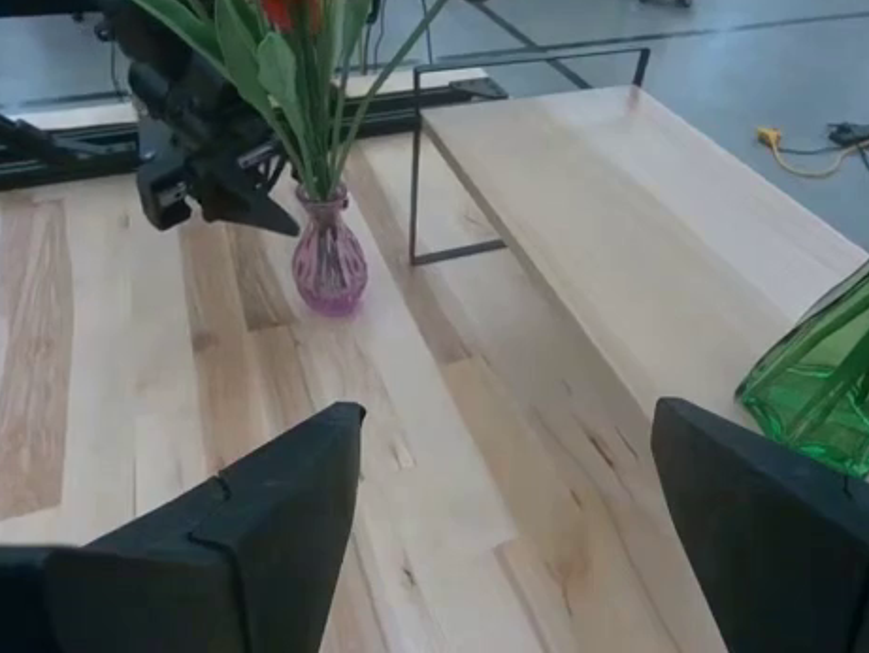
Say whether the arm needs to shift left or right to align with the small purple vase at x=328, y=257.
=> left
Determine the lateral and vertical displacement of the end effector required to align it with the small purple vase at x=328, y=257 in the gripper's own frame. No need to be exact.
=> left by 0.11 m, then down by 0.07 m
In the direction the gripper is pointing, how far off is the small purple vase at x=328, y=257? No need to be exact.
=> 0.37 m
